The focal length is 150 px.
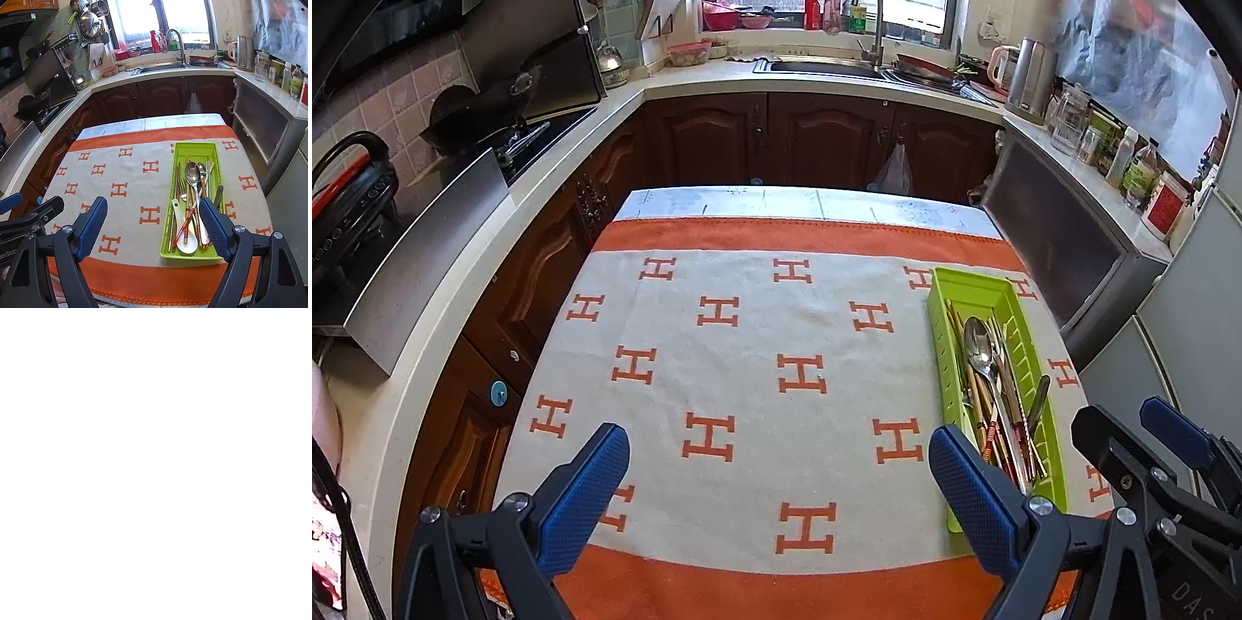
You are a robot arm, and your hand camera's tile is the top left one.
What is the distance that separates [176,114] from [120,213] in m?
0.946

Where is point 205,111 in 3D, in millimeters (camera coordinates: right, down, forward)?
(407, -341, 1073)

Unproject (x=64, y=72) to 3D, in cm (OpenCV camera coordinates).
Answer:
(-62.2, -58.3, 75.6)

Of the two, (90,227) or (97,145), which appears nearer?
(90,227)

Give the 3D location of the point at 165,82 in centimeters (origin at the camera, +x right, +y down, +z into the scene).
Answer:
(8.3, -50.7, 94.5)

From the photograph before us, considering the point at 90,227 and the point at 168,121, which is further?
the point at 168,121

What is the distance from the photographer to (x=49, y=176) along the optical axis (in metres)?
0.559

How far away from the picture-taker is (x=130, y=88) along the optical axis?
980 millimetres

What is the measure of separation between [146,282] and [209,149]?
373 millimetres

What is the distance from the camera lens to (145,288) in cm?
19.0

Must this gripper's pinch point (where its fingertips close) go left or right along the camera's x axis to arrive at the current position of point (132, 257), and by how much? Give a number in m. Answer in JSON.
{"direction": "left", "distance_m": 0.044}

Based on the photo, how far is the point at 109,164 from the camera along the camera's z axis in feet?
1.508

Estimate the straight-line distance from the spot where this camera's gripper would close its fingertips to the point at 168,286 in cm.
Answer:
21.4

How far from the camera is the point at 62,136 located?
0.674 meters

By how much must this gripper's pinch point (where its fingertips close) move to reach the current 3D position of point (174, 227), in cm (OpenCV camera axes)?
(4.2, 10.6, 14.2)

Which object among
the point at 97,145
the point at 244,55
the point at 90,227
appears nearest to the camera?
the point at 90,227

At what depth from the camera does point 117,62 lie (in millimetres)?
1286

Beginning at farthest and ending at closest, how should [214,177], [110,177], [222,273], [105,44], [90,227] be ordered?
[105,44]
[110,177]
[214,177]
[222,273]
[90,227]

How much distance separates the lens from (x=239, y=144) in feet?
1.416

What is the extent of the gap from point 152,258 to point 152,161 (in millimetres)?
275

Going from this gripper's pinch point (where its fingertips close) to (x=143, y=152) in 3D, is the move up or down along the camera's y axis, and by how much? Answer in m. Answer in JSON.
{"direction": "up", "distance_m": 0.049}

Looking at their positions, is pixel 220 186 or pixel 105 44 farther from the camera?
pixel 105 44

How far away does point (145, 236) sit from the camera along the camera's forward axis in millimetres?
277

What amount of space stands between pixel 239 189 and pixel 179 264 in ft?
0.757

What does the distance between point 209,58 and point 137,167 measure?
3.553 ft

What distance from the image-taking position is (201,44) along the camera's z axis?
1.144 meters

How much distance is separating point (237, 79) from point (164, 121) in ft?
2.378
